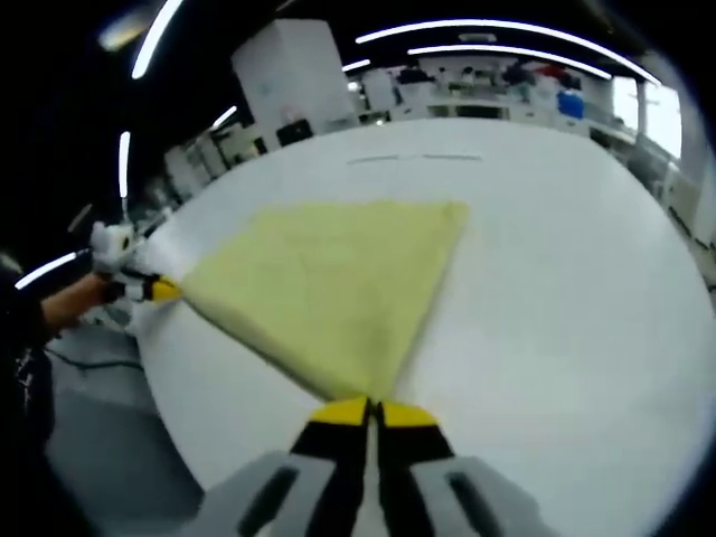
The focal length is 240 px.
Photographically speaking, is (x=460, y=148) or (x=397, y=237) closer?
(x=397, y=237)

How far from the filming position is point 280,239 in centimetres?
26.7

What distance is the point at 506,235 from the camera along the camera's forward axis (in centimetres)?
19.6

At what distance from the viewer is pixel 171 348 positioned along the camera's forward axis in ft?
0.685

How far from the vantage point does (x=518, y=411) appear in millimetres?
98

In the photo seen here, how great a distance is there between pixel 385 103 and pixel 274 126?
4.569 feet

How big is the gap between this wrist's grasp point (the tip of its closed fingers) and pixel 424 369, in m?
0.025

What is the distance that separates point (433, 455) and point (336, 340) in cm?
9.7

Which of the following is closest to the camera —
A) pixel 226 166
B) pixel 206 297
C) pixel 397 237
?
pixel 397 237

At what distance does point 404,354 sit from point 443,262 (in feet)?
0.278

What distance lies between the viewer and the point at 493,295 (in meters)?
0.156

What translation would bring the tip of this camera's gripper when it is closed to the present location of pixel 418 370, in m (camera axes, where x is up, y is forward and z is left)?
(0.006, 0.006, -0.019)

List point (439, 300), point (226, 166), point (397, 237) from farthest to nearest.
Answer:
point (226, 166) > point (397, 237) > point (439, 300)

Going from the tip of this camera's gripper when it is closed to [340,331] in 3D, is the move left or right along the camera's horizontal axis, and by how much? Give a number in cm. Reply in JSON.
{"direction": "left", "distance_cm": 2.9}

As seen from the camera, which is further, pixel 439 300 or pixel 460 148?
pixel 460 148

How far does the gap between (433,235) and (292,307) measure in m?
0.133

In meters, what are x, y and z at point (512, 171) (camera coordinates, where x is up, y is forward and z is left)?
(0.192, 0.295, -0.236)

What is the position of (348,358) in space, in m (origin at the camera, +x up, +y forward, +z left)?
(-0.041, 0.136, 0.012)

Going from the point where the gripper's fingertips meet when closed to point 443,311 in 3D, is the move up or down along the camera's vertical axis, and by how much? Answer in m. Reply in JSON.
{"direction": "up", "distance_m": 0.040}

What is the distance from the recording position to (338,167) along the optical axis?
487 millimetres

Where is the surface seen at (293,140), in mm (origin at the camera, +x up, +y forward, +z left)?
(1686, 2172, 838)

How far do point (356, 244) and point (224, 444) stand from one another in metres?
0.206

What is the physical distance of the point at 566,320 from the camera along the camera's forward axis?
122 mm

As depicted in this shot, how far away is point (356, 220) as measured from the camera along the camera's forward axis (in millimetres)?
248

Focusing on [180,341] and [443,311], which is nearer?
[443,311]

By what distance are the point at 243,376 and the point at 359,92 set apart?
278.5 centimetres

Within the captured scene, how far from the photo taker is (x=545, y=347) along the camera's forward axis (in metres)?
0.117
